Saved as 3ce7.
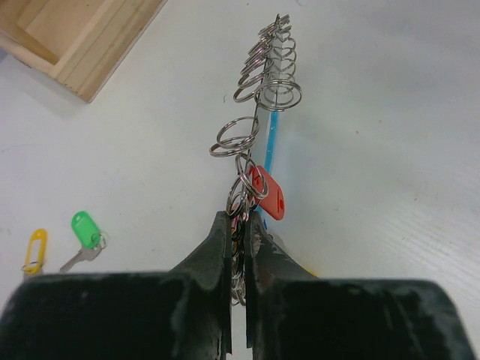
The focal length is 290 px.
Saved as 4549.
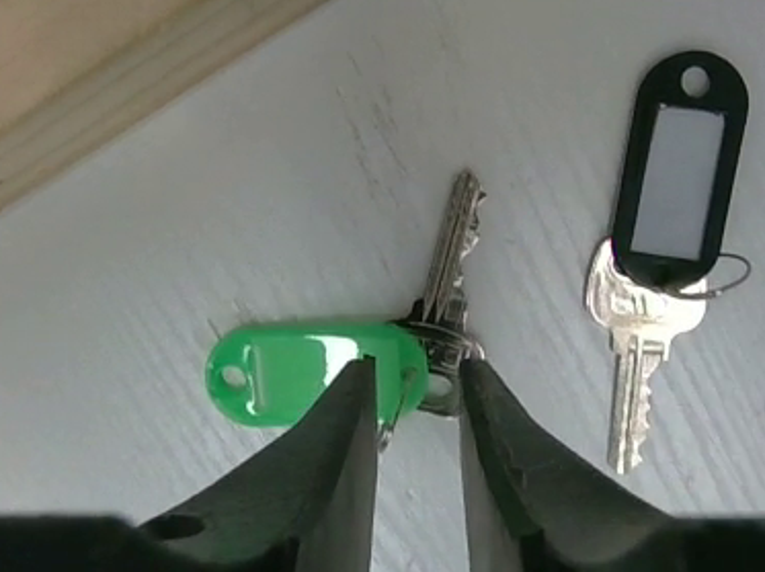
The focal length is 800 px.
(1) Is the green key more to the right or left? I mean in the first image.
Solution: left
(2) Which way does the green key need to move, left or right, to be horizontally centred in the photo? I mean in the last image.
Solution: right
